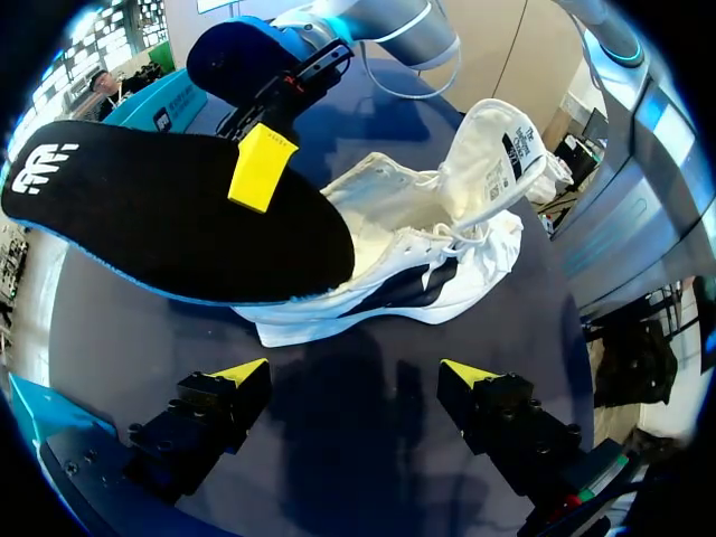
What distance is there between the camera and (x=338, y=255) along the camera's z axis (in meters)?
0.13

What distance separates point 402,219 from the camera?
0.18 meters

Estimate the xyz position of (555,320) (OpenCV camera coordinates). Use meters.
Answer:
(0.255, 0.060, 0.219)

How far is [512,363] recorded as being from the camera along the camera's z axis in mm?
197

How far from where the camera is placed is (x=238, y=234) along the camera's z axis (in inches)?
3.58

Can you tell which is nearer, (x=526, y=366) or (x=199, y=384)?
(x=199, y=384)

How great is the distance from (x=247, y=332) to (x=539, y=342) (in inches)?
12.45

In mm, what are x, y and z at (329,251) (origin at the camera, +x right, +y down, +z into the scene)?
(-15, -13, 129)

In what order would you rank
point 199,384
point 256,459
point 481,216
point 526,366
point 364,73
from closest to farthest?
point 199,384 < point 481,216 < point 256,459 < point 526,366 < point 364,73

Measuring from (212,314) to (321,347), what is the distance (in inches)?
4.56

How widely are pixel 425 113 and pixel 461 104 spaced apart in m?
2.04

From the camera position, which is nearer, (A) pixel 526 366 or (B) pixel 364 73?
(A) pixel 526 366

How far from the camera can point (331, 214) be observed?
0.440ft

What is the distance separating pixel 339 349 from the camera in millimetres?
199

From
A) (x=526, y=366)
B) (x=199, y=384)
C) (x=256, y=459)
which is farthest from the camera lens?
(x=526, y=366)

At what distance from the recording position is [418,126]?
0.37 m

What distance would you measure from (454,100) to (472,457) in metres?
2.52

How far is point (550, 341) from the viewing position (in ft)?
0.68

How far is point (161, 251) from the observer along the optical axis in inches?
2.56

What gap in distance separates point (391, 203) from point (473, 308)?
0.461ft

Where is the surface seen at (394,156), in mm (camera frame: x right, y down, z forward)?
(57, -175, 317)

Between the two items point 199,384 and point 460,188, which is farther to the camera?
point 460,188

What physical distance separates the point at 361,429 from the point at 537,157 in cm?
22.3
